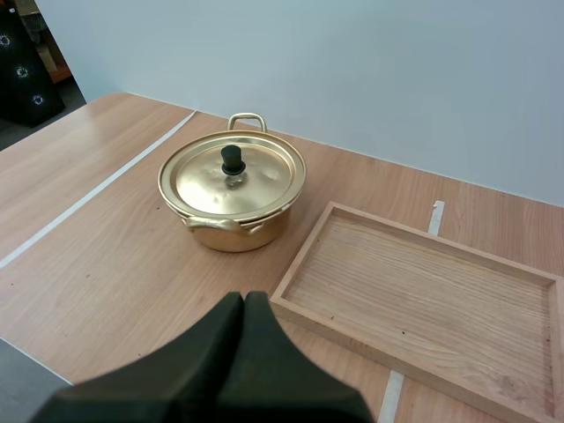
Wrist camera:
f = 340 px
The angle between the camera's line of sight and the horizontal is 45 deg.
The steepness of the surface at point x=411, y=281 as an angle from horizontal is 0 deg.
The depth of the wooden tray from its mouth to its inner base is 1.5 cm.
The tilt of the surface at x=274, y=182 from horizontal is 7 deg.
